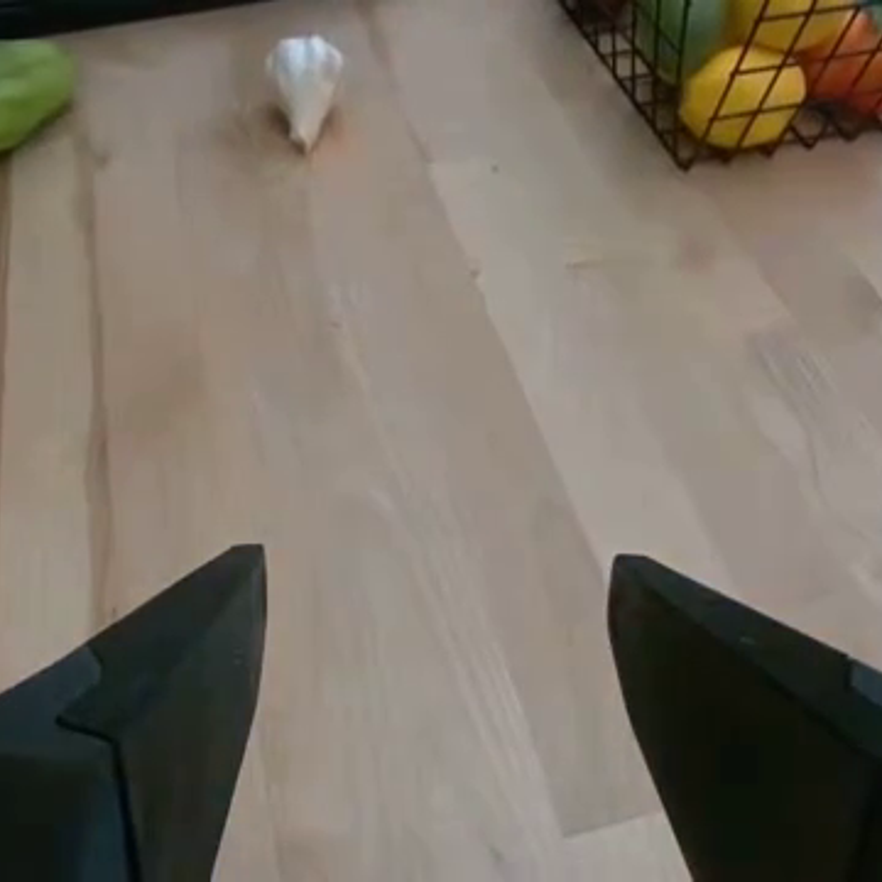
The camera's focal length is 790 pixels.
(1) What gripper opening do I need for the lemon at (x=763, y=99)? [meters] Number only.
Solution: 0.059
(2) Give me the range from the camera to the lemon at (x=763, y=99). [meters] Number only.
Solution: 0.414
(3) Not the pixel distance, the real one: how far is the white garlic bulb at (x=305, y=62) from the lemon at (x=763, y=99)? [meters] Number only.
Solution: 0.250
